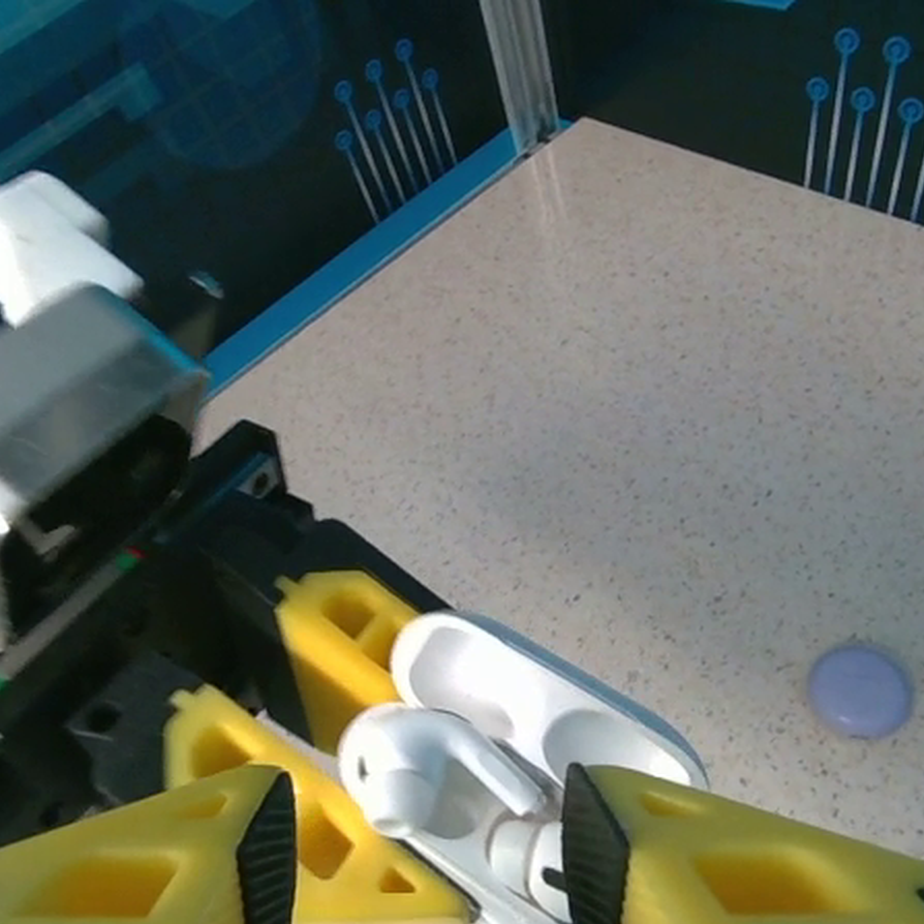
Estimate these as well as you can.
Tap the earbud at x=397, y=749 on its side farthest from the purple disc. Does it scoot left or right as the camera sees it?
=> right
Sweeping the purple disc away from the earbud at x=397, y=749 means moving it which way in the image, right or left?
=> right
If the purple disc and the earbud at x=397, y=749 were towed in a line straight toward the camera, would the earbud at x=397, y=749 be in front?
=> yes
